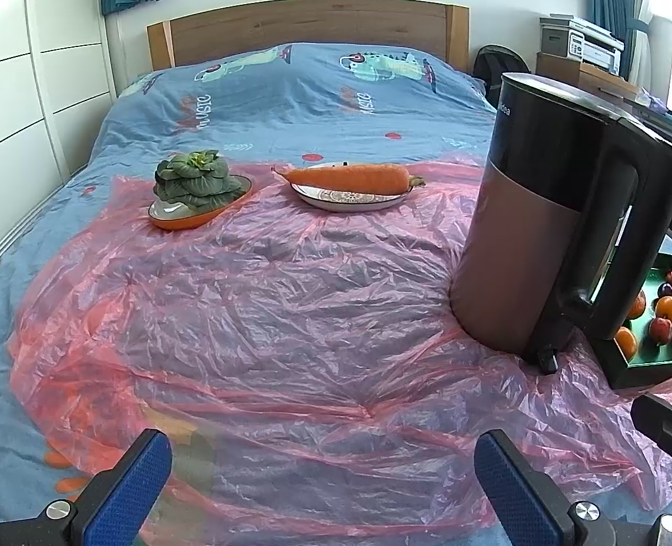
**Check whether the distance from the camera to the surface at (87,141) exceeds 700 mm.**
Yep

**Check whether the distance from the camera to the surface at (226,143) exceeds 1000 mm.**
Nope

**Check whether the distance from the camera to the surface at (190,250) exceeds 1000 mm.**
Nope

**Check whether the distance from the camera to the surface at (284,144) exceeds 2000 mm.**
Nope

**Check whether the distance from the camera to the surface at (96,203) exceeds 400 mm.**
Yep

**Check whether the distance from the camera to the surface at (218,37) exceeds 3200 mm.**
Nope

